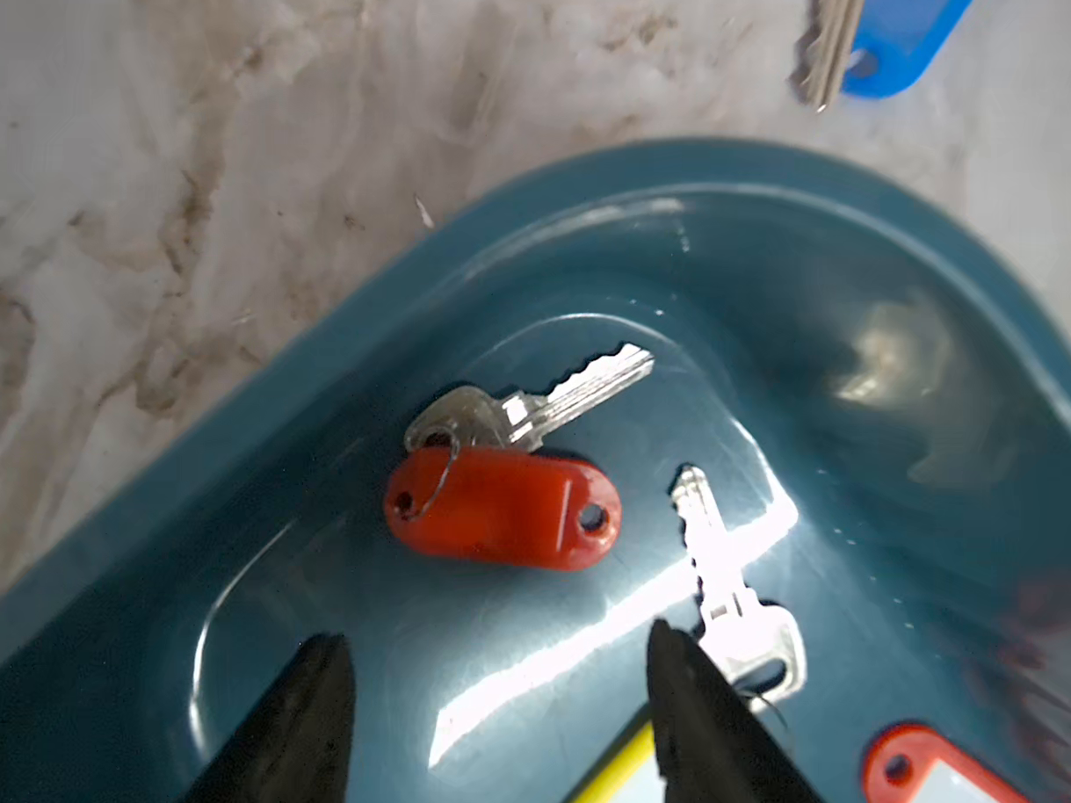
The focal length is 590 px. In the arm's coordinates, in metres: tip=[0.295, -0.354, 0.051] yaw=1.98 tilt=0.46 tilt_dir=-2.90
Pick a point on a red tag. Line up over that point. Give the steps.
Red tag: pixel (522, 509)
Where the gripper would land: (494, 587)
Gap right in the image ≈ 0.005 m
Gap up in the image ≈ 0.017 m
Image right, in the arm's axes = (cos(yaw), sin(yaw)) = (cos(1.98), sin(1.98)) = (-0.398, 0.917)
Image up, in the arm's axes = (-sin(yaw), cos(yaw)) = (-0.917, -0.398)
Move = gap right * image right + gap up * image up = 0.005 * (-0.398, 0.917) + 0.017 * (-0.917, -0.398) = (-0.018, -0.002) m
Target = tip + move = (0.295, -0.354) + (-0.018, -0.002) = (0.277, -0.356) m
Distance to move = sqrt((-0.018)^2 + (-0.002)^2) = 0.018 m
Already lined up (within 0.02 m)? 0.018 < 0.02, so yes
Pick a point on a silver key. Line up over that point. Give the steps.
Silver key: pixel (469, 417)
Where the gripper would land: (494, 587)
Gap right in the image ≈ -0.005 m
Gap up in the image ≈ 0.033 m
Image right, in the arm's axes = (cos(yaw), sin(yaw)) = (cos(1.98), sin(1.98)) = (-0.398, 0.917)
Image up, in the arm's axes = (-sin(yaw), cos(yaw)) = (-0.917, -0.398)
Move = gap right * image right + gap up * image up = -0.005 * (-0.398, 0.917) + 0.033 * (-0.917, -0.398) = (-0.028, -0.018) m
Target = tip + move = (0.295, -0.354) + (-0.028, -0.018) = (0.267, -0.372) m
Distance to move = sqrt((-0.028)^2 + (-0.018)^2) = 0.033 m
Already lined up (within 0.02 m)? 0.033 >= 0.02, so no
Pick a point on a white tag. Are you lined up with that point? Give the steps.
White tag: pixel (944, 794)
Where the gripper would land: (494, 587)
Gap right in the image ≈ 0.096 m
Gap up in the image ≈ -0.044 m
Image right, in the arm's axes = (cos(yaw), sin(yaw)) = (cos(1.98), sin(1.98)) = (-0.398, 0.917)
Image up, in the arm's axes = (-sin(yaw), cos(yaw)) = (-0.917, -0.398)
Move = gap right * image right + gap up * image up = 0.096 * (-0.398, 0.917) + (-0.044) * (-0.917, -0.398) = (0.002, 0.106) m
Target = tip + move = (0.295, -0.354) + (0.002, 0.106) = (0.297, -0.248) m
Distance to move = sqrt(0.002^2 + 0.106^2) = 0.106 m
Lined up (within 0.02 m)? 0.106 >= 0.02, so no
